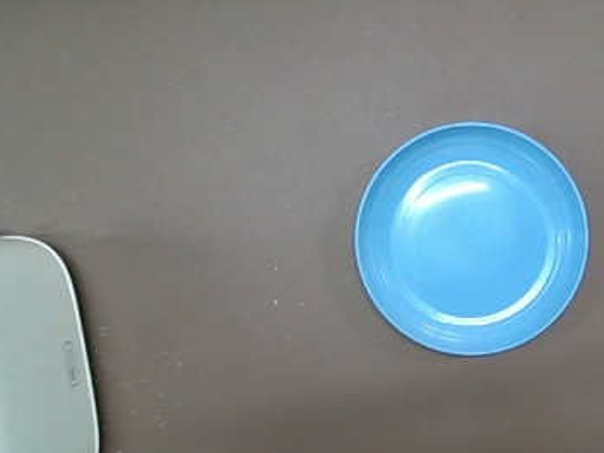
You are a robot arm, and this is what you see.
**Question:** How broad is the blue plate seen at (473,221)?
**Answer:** roughly 19.9 cm

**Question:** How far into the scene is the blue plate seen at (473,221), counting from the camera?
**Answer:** Approximately 58.1 cm.

